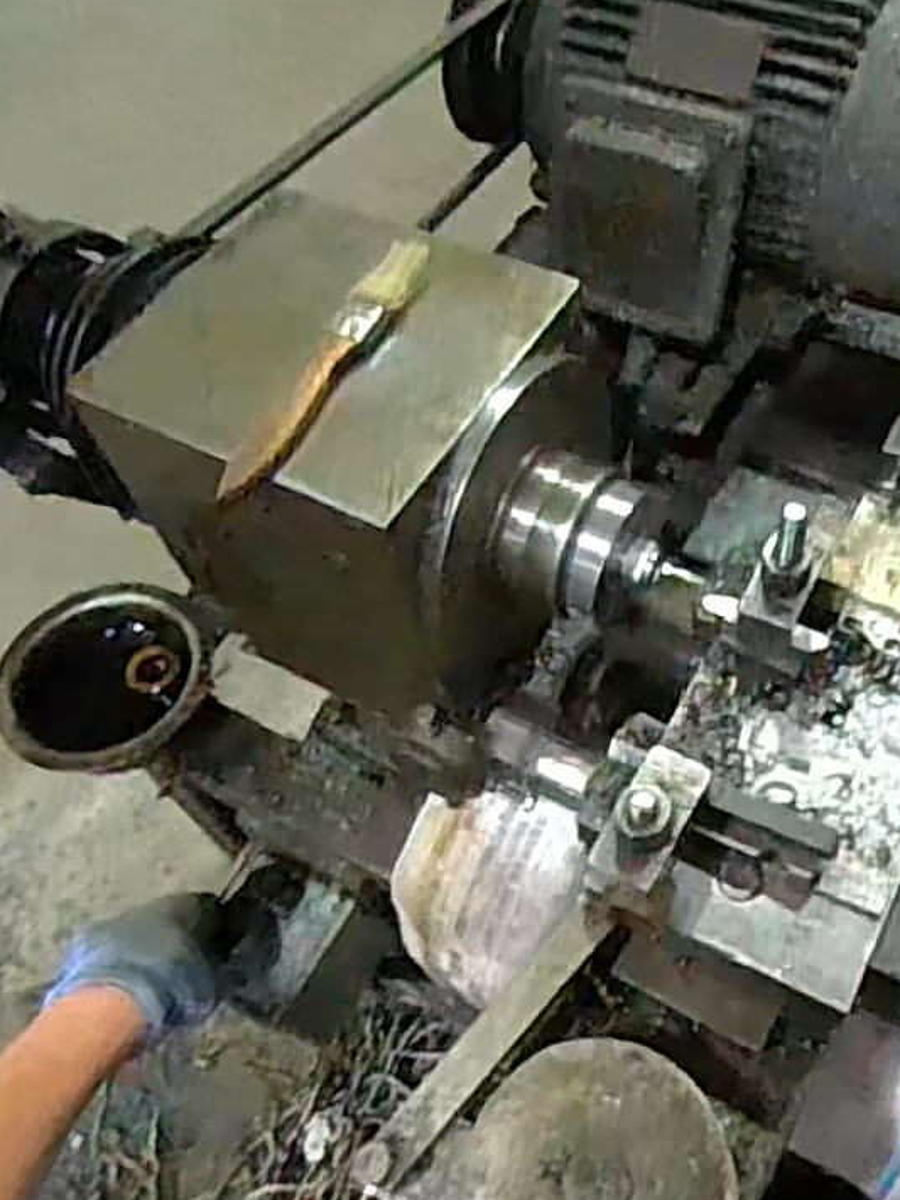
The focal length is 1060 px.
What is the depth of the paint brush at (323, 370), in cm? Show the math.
Opposite edges: (426, 240), (218, 503)
Real size across the view ≈ 14.1 cm
Size in pixels = sqrt((426 - 218)^2 + (503 - 240)^2) = 335 px
Distance from the camera = focal length * real size / size in pixels = 1060 * 14.1 / 335 = 44.6 cm
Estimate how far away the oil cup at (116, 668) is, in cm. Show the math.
Opposite edges: (0, 679), (211, 679)
Real size across the view ≈ 14.1 cm
Size in pixels = 211 - 0 = 211 px
Distance from the camera = focal length * real size / size in pixels = 1060 * 14.1 / 211 = 70.8 cm
